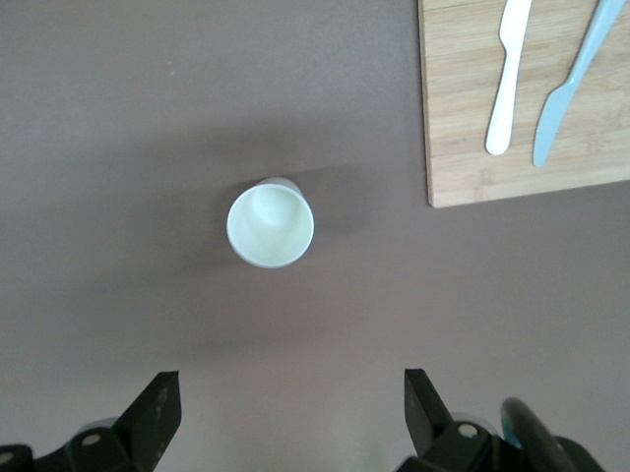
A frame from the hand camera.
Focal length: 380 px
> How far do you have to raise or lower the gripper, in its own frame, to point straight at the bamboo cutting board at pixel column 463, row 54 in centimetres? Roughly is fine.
up: 21
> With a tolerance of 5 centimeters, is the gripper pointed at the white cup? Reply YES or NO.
NO
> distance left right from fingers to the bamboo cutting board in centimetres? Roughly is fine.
right: 15
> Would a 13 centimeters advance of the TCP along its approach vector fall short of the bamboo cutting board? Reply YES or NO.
YES
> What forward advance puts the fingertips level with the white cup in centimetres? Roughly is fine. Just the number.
25
